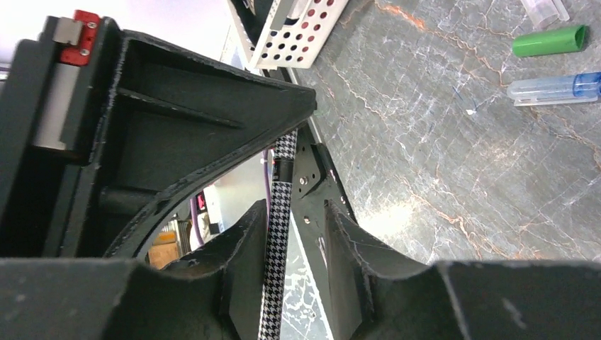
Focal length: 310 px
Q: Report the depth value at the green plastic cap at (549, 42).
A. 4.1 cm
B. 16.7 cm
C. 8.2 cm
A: B
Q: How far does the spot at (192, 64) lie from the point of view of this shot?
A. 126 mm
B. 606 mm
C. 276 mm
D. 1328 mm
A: A
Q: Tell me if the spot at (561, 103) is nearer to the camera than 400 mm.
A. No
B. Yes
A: B
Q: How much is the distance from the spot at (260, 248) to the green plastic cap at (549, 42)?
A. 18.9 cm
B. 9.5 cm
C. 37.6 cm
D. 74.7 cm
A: A
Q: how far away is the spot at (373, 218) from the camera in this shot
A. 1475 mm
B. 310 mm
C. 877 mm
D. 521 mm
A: B
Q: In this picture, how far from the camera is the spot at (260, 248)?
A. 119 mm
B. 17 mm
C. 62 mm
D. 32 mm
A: A
